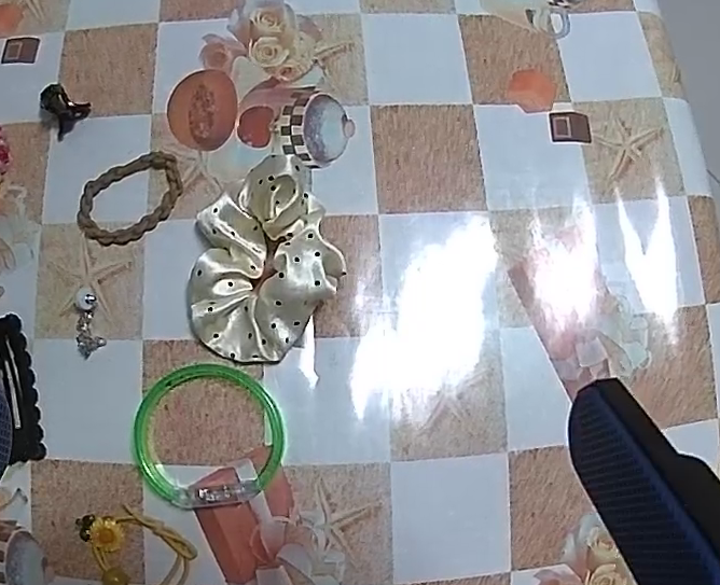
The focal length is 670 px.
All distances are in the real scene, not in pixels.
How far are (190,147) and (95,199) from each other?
0.063 metres

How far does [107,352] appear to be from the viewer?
1.099ft

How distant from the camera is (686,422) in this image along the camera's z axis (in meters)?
0.341

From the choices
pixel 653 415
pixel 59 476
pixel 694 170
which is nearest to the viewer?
pixel 59 476

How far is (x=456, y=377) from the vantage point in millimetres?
347

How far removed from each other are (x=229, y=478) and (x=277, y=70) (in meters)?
0.234

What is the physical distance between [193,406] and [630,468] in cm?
27.2

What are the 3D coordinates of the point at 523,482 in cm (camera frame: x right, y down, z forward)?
(8.8, 10.2, 33.7)

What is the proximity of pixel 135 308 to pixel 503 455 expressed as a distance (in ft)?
0.691

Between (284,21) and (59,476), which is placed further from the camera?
(284,21)

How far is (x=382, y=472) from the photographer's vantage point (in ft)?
1.095

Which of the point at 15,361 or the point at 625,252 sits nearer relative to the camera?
the point at 15,361

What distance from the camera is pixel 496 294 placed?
0.357 meters

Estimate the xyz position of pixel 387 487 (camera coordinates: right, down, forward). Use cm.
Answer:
(1.5, 10.1, 33.2)

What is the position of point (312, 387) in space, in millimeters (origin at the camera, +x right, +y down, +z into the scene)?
(-24, 49, 340)

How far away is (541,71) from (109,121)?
26.7 centimetres

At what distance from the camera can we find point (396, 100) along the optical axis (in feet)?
1.233

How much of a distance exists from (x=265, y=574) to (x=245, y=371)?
0.109 meters

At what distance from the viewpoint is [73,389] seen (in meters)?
0.330

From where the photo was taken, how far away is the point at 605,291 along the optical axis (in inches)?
14.10

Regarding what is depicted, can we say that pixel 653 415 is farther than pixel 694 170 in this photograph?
No

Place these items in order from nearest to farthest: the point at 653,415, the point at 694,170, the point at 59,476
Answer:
the point at 59,476 < the point at 653,415 < the point at 694,170

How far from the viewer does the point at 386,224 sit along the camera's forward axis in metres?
0.361
